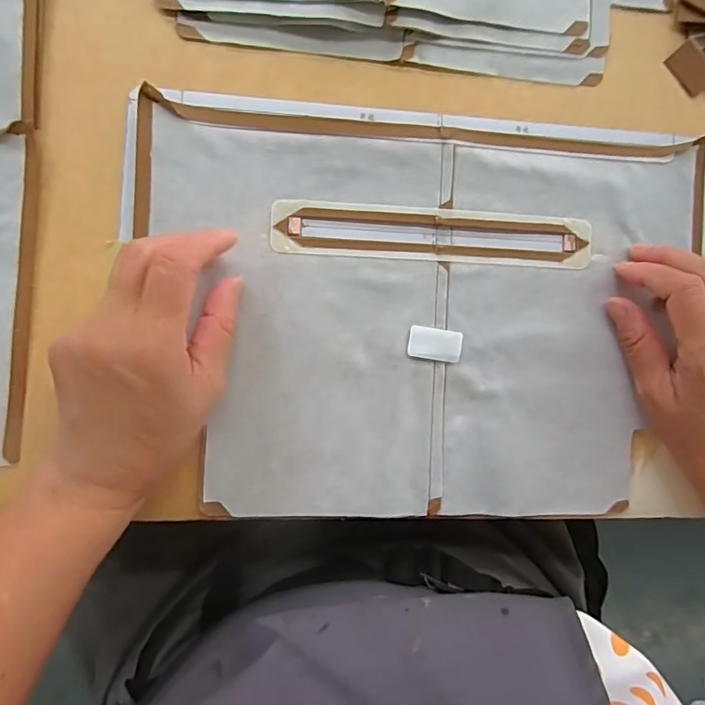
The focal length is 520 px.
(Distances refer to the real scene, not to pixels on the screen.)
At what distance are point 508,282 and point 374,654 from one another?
212 mm

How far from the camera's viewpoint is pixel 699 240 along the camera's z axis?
31.8cm

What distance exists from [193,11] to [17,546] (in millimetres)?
298

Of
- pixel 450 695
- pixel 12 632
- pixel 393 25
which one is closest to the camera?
pixel 450 695

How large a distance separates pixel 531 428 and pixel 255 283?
0.192 metres

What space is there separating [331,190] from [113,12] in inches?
6.33

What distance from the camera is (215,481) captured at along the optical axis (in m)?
0.314

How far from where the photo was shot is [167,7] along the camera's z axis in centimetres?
29.4

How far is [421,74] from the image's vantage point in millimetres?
303

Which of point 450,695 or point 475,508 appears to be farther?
point 475,508

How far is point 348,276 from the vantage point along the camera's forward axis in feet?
1.021

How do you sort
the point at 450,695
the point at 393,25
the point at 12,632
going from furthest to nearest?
1. the point at 393,25
2. the point at 12,632
3. the point at 450,695

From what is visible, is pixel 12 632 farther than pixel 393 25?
No

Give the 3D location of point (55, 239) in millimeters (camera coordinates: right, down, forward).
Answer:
(-169, -66, 302)

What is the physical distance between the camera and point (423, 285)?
313 millimetres

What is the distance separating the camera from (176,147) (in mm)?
298

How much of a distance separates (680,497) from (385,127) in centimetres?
29.9

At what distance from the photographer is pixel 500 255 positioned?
1.037 ft

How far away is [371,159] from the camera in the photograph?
0.994 ft

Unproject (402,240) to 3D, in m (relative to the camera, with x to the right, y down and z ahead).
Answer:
(0.031, -0.070, 0.312)

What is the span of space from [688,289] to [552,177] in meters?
0.103

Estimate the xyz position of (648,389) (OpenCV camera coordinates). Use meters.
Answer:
(0.180, 0.022, 0.305)

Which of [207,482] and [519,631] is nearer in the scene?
[519,631]
